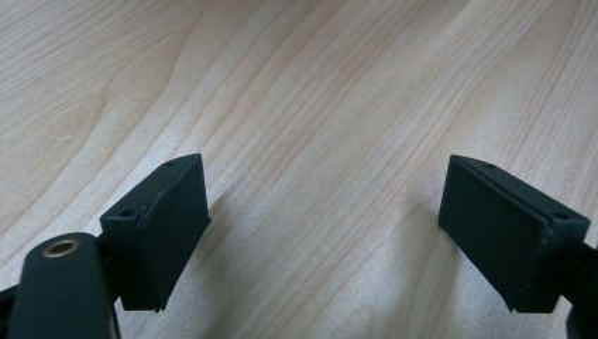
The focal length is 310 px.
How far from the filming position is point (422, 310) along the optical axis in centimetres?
9.1

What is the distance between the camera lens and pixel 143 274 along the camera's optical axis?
6.3cm

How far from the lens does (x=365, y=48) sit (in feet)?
0.454

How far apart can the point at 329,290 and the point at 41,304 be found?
0.070m

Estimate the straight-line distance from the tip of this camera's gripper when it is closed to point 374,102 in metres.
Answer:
0.042

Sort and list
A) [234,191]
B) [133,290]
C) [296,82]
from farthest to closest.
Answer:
[296,82] > [234,191] > [133,290]

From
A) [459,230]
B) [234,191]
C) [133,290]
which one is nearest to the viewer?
[133,290]

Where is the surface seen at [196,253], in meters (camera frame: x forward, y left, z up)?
(0.098, 0.033, -0.027)

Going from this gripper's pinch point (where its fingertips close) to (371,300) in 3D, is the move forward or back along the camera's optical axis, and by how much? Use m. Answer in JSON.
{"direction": "back", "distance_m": 0.021}

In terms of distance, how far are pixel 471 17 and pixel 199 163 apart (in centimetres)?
14.7

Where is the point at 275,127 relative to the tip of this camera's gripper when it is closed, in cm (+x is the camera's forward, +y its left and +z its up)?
(0.6, 1.9, 2.4)

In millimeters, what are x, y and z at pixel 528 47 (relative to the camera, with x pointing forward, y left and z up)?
(139, -105, 56)

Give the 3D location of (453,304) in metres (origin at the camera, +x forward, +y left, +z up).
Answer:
(0.092, -0.047, -0.041)

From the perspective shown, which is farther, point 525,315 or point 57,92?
point 57,92

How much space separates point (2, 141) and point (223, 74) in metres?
0.088

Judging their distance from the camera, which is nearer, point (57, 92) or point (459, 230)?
point (459, 230)

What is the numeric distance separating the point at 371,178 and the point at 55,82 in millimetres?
137

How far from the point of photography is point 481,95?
0.127 meters

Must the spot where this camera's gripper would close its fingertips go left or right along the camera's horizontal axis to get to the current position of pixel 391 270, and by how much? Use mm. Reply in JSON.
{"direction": "right", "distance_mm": 19}

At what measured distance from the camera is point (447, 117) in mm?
122

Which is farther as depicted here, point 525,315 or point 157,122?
point 157,122

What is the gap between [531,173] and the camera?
111 millimetres

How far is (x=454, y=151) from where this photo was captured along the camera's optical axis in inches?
4.53

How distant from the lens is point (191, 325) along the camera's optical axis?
0.292ft

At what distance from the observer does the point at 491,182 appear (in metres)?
0.071

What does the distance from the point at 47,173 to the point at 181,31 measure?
0.269 ft

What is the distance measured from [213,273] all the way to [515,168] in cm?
11.3
